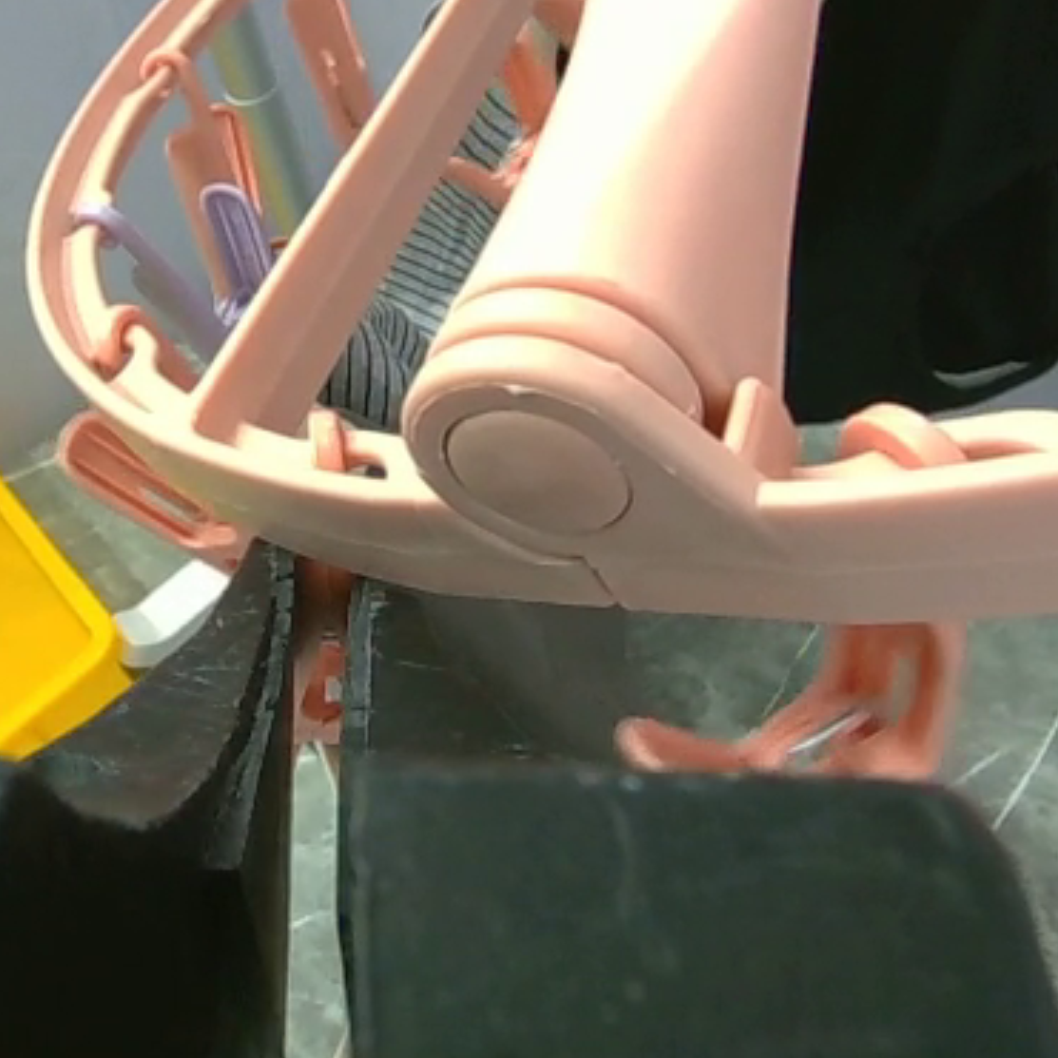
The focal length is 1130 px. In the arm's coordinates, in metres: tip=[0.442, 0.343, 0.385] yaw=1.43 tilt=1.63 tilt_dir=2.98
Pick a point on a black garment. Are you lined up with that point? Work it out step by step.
Black garment: at (936, 275)
Spot straight below the gripper: (332, 564)
Offset right in the image ≈ 0.162 m
Offset up in the image ≈ 0.236 m
Image right, in the arm's axes = (cos(yaw), sin(yaw)) = (cos(1.43), sin(1.43)) = (0.140, 0.990)
Image up, in the arm's axes = (-sin(yaw), cos(yaw)) = (-0.990, 0.140)
Move = offset right × image right + offset up × image up = 0.162 × (0.140, 0.990) + 0.236 × (-0.990, 0.140) = (-0.211, 0.193) m
New position = tip + move = (0.442, 0.343) + (-0.211, 0.193) = (0.231, 0.536) m
Distance to move = √((-0.211)² + 0.193²) = 0.286 m
Lined up (within 0.02 m)? 0.286 ≥ 0.02, so no
